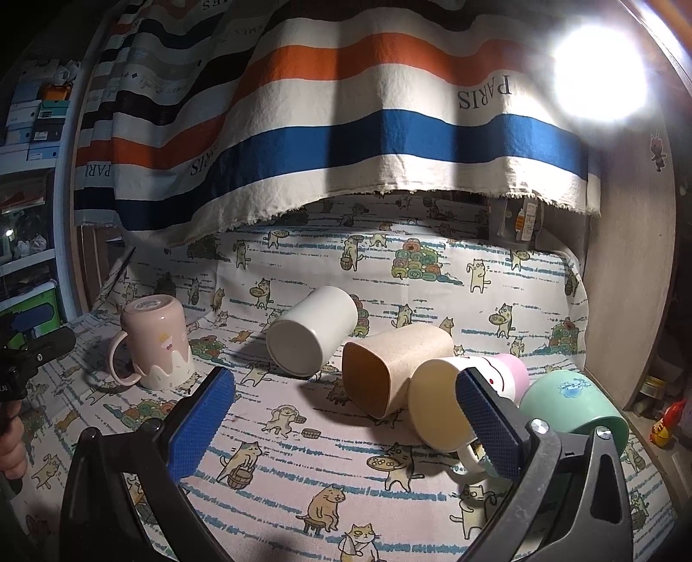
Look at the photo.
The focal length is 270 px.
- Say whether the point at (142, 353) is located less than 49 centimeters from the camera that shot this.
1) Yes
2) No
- 1
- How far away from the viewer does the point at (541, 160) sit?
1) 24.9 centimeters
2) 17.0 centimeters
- 1
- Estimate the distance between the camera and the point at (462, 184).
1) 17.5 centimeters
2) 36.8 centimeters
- 2
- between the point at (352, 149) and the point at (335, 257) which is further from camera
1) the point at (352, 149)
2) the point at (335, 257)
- 2
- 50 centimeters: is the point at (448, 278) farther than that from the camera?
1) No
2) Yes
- 1
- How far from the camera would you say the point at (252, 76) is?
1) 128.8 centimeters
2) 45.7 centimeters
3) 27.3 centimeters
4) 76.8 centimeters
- 3
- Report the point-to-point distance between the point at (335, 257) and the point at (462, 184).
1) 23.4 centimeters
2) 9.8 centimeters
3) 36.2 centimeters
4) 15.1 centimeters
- 1
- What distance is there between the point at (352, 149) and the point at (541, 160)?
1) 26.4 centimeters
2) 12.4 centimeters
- 1
